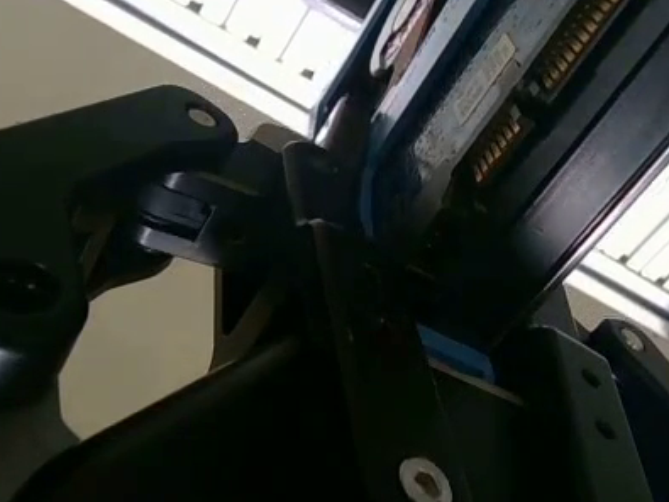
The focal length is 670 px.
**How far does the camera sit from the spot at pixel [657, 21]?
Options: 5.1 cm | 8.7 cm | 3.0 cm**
8.7 cm

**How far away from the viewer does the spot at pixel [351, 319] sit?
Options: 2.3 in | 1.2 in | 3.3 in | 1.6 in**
3.3 in

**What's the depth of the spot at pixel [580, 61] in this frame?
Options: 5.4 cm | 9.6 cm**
9.6 cm

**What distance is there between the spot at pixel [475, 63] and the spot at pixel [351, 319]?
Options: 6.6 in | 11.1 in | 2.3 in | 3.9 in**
2.3 in

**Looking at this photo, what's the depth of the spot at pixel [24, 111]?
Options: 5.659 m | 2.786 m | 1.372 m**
1.372 m

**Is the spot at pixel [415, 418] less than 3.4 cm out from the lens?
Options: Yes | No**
No

